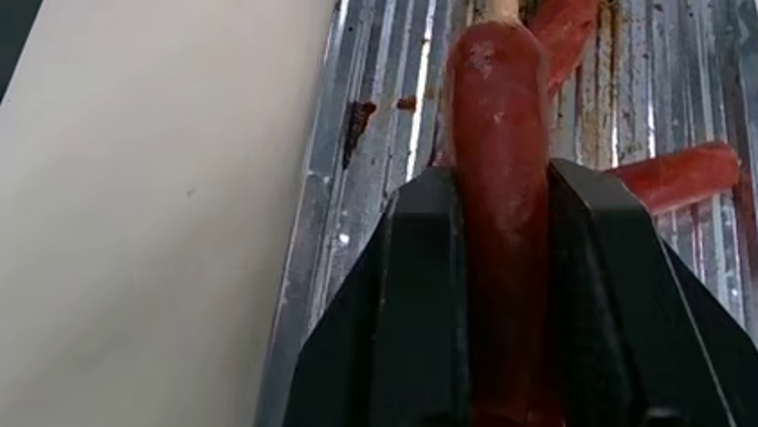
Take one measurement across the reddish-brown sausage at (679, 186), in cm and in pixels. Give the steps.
Actual size ≈ 1.6 cm
Edges: (670, 153), (685, 206)
Apparent size = √((685 − 670)² + (206 − 153)²) = 55 px
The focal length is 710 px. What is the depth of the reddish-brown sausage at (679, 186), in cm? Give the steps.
Distance = focal length × actual size ÷ apparent size = 710 × 1.6 ÷ 55 = 20.7 cm
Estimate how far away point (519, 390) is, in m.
0.081
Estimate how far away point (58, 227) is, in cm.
17.1
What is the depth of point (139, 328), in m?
0.167
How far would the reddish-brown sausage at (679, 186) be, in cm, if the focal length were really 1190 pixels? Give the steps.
Distance = focal length × actual size ÷ apparent size = 1190 × 1.6 ÷ 55 = 34.6 cm
